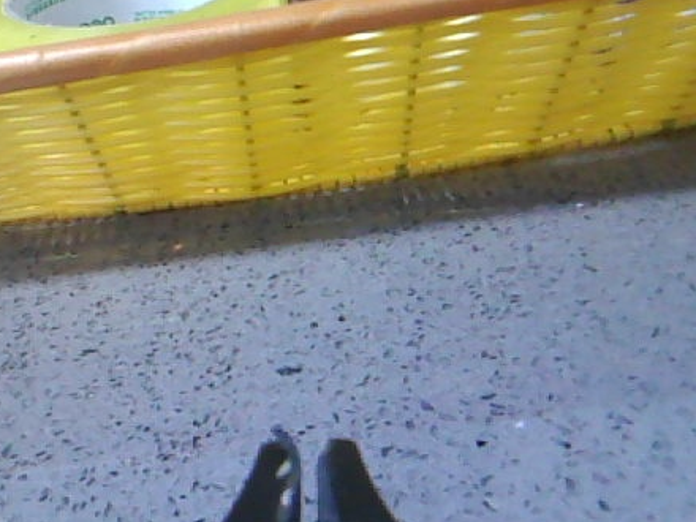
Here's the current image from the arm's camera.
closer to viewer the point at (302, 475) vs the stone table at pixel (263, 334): the point at (302, 475)
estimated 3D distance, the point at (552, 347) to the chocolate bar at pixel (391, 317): can't see any chocolate bar
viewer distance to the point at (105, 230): 9.8 inches
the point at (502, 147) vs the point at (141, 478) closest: the point at (141, 478)
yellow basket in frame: yes
